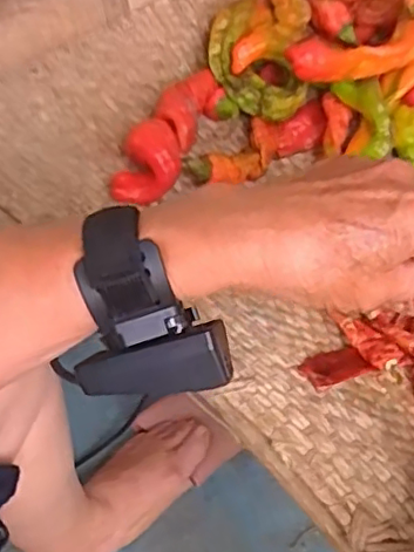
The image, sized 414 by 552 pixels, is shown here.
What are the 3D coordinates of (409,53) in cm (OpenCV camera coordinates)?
(12.9, -14.0, 44.6)

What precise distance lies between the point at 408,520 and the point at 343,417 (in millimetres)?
60

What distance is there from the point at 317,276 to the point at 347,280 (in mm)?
15

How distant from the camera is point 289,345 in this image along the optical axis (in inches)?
15.23

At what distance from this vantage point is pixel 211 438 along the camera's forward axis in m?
0.712

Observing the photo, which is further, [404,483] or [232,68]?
[232,68]

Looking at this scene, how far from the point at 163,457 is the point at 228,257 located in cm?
45.2

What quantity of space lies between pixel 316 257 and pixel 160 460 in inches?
17.87

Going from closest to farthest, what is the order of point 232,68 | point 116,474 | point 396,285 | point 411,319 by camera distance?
point 396,285 → point 411,319 → point 232,68 → point 116,474

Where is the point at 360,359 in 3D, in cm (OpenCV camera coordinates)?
(8.5, 4.6, 37.5)

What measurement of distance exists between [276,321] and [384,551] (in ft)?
0.459

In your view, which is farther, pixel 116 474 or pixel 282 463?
pixel 116 474

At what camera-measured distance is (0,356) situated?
28.2 cm

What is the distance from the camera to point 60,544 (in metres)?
0.577

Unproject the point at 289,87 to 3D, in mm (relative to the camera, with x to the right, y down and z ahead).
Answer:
(53, -121, 455)

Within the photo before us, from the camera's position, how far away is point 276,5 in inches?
18.30

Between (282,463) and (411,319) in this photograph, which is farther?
(411,319)

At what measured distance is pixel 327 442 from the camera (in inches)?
13.44

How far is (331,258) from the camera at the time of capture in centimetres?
28.8

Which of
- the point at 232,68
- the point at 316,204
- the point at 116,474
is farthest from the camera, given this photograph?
the point at 116,474

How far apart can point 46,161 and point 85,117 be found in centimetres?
4.2

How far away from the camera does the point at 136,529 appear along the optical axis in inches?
26.97

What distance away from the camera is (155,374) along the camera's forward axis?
315mm
